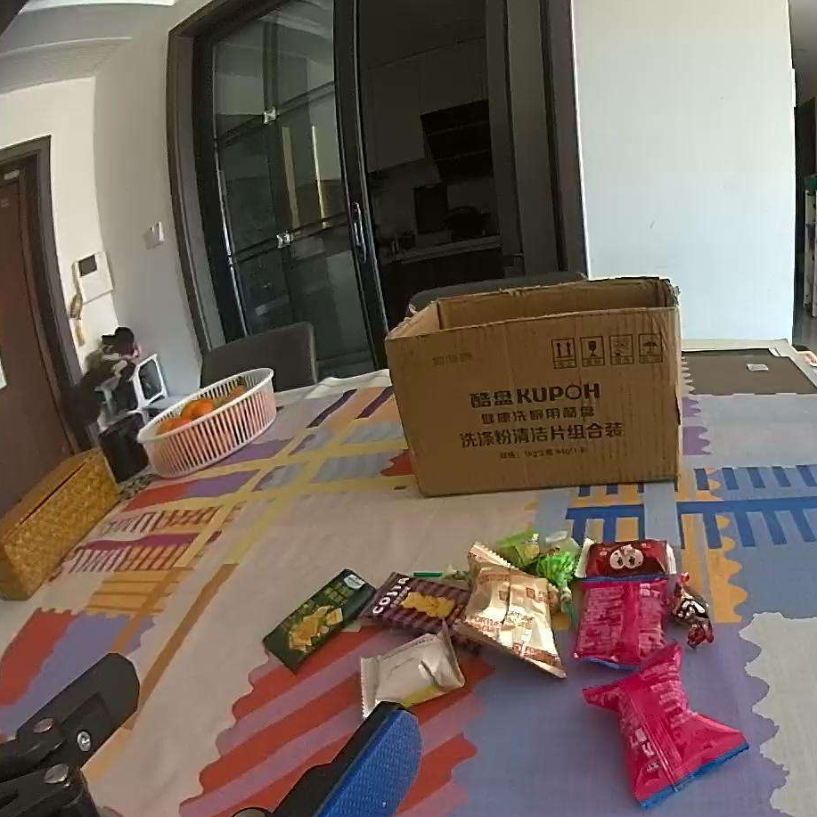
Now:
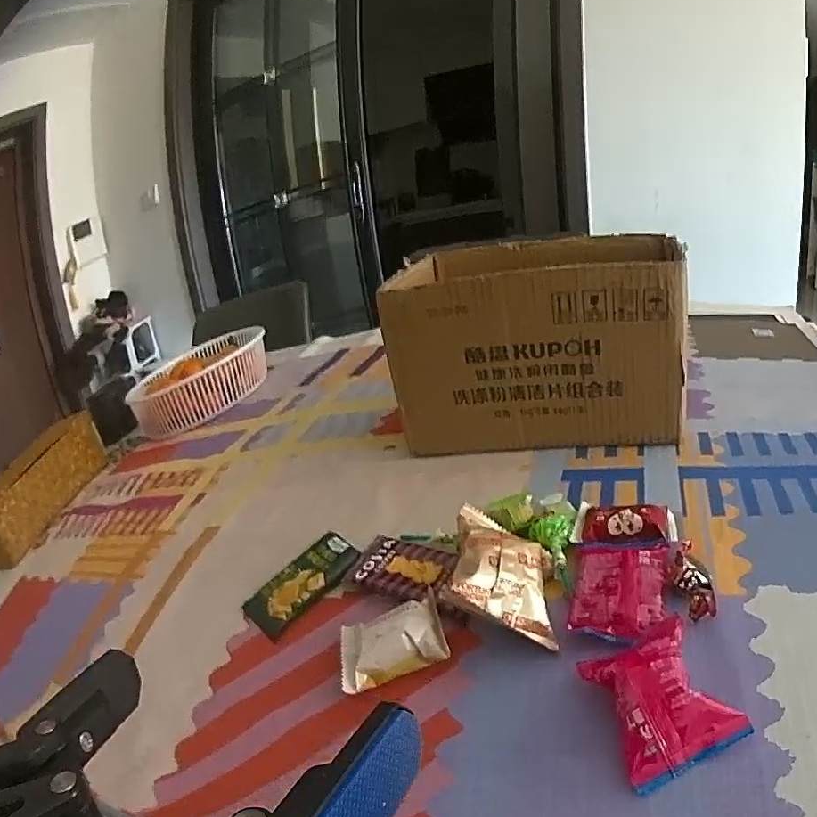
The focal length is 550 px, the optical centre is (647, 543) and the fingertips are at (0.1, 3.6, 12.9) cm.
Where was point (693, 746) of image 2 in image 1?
[692, 762]
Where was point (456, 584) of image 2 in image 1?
[469, 618]
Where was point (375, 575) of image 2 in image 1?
[391, 610]
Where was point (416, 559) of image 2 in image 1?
[430, 595]
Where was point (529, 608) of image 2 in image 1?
[538, 638]
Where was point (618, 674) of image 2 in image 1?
[621, 697]
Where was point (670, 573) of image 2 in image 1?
[669, 603]
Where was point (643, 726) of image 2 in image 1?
[645, 744]
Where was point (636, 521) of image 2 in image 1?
[637, 556]
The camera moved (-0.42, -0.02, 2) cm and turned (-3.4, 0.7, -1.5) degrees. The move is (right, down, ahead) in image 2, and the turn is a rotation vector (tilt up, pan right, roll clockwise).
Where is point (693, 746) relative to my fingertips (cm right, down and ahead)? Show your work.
Same point in image 1: (692, 762)
Lens distortion: too large to triangulate
Depth by eye ≈ 22.3 cm
Right of the camera ≈ 2.0 cm
Down from the camera ≈ 8.7 cm
From the fingertips = (right, down, depth) - fingertips = (2.0, 8.7, 22.3) - (0.1, 3.6, 12.9) = (1.9, 5.1, 9.4) cm
Would closing now pinch that exact spot? no
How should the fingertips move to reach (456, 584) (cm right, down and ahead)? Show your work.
Same point in image 1: (469, 618)
Lens distortion: small
Corrected for the turn = (469, 618) rotated by (3.4, -0.7, 1.5) degrees = (461, 580)
Disparity in x = 461 - 456 = 5 px, too small to triangulate
Depth by eye ≈ 25.2 cm
Right of the camera ≈ -9.1 cm
Down from the camera ≈ 2.0 cm
From the fingertips = (right, down, depth) - fingertips = (-9.1, 2.0, 25.2) - (0.1, 3.6, 12.9) = (-9.2, -1.6, 12.3) cm
Would closing now pinch that exact spot? no
